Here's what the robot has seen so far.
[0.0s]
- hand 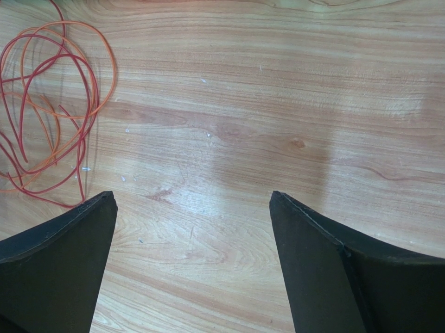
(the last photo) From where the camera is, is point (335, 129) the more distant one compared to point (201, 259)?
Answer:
nope
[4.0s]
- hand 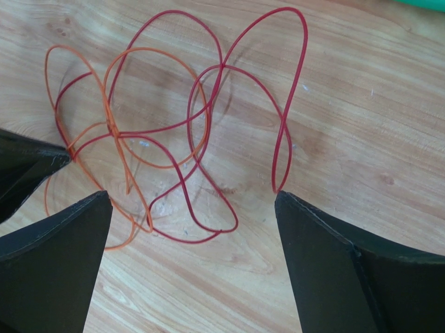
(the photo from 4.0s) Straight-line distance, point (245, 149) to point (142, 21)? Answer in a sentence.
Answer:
I'd say 129 mm.
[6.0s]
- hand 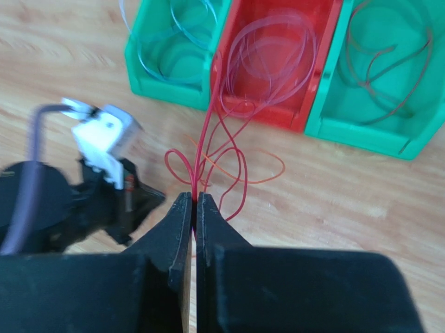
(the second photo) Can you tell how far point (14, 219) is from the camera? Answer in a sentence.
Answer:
It's about 275 mm away.
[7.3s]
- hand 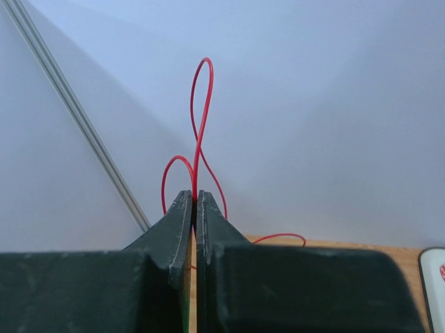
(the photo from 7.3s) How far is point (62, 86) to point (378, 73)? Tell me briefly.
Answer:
821 mm
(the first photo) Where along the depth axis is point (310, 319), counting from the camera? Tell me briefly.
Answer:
About 102 mm.
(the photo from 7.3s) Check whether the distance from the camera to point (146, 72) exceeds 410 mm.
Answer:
yep
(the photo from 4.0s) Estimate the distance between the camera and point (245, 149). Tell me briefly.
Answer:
About 224 mm.
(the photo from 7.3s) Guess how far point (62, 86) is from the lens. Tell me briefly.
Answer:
855 mm, roughly.
